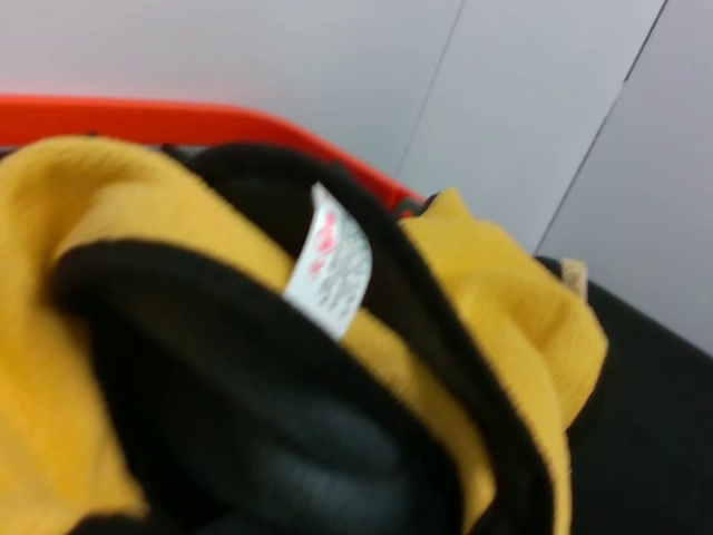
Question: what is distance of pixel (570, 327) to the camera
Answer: Roughly 29.1 centimetres.

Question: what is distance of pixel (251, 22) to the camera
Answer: Roughly 38.8 centimetres.

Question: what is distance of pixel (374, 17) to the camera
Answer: Roughly 45.6 centimetres.

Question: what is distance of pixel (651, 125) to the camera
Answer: Roughly 79.2 centimetres.

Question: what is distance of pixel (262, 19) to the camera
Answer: Roughly 39.2 centimetres.

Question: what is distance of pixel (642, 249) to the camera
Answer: Roughly 83.1 centimetres.

